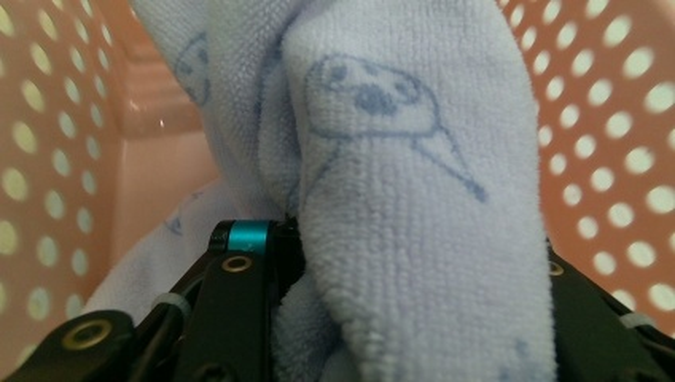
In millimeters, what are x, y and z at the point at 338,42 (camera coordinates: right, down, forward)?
(0, -27, 63)

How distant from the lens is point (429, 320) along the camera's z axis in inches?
1.94

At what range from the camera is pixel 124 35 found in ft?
0.565

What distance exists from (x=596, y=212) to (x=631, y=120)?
0.038 meters

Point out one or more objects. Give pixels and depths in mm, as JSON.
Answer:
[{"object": "towel", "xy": [398, 199], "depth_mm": 54}]

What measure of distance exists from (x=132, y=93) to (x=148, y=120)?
0.019 m

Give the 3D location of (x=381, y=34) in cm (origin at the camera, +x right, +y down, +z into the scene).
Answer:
(0.8, -2.9, 6.4)

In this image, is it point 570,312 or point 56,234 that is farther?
point 56,234

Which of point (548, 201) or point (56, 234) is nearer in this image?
point (56, 234)

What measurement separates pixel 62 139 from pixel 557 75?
199 mm

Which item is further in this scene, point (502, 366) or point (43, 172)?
point (43, 172)

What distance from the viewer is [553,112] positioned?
155mm

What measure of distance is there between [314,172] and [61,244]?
0.341 ft

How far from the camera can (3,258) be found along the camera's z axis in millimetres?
92

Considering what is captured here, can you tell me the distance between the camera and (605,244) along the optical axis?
138 mm

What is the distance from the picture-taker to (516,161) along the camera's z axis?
0.199 ft

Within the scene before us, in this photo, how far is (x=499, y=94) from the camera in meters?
0.062

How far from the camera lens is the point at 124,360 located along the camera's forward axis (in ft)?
0.181
